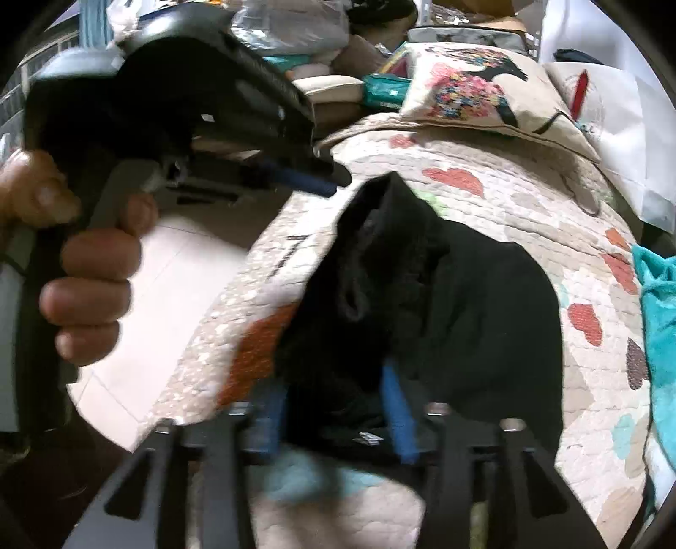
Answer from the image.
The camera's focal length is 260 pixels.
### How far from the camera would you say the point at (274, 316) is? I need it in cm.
20cm

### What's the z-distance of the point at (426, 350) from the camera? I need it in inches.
5in

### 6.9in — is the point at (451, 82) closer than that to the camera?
no

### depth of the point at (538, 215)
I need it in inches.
11in

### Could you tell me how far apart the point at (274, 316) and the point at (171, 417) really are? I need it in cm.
12cm

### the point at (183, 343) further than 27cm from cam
yes

